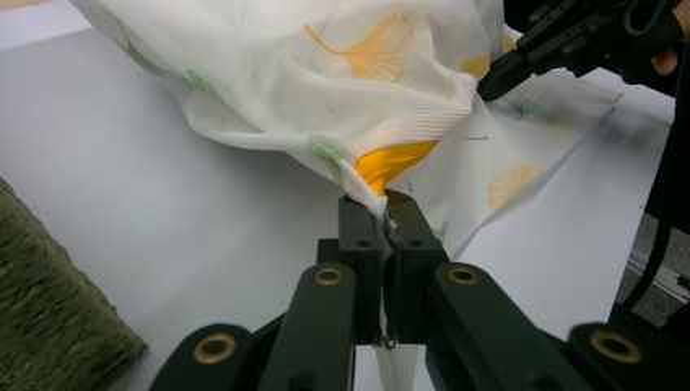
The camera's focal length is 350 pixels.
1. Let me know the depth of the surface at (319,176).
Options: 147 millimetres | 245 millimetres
245 millimetres
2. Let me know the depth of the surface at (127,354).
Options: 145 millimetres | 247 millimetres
145 millimetres
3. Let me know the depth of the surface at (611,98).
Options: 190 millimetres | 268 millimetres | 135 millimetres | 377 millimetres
377 millimetres
